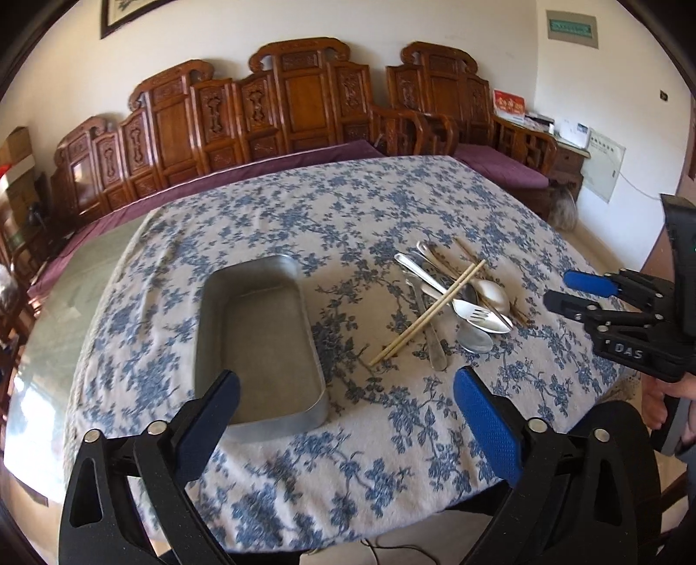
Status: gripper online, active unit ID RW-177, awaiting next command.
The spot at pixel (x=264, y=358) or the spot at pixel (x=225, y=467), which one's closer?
spot at pixel (x=225, y=467)
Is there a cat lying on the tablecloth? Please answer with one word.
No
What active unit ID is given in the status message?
The active unit ID is RW-177.
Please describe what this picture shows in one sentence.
The picture shows a table with a floral cloth, on which an empty metal tray and a pile of eating utensils are placed, with gripper jaws in the foreground and carved wooden seating behind.
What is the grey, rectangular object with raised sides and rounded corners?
It is a metal tray.
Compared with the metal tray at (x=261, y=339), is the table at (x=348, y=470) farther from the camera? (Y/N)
N
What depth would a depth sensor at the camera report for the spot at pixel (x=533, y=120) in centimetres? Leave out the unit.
120.3
